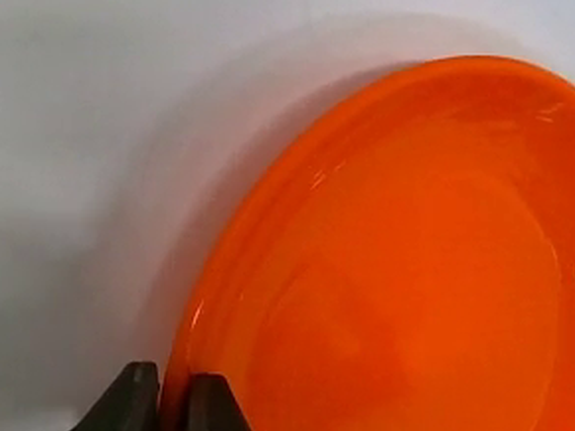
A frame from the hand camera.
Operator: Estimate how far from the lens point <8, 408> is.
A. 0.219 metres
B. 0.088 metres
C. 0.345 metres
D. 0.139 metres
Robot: D
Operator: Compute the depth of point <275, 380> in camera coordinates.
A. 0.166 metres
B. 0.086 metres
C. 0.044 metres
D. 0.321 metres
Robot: A
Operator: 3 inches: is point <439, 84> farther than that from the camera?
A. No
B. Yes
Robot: B
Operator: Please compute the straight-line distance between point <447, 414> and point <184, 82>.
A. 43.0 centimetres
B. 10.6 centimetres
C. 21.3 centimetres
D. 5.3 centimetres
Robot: B
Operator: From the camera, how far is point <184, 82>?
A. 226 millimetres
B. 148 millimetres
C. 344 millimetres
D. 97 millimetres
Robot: B
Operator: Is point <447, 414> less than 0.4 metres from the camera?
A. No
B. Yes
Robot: B
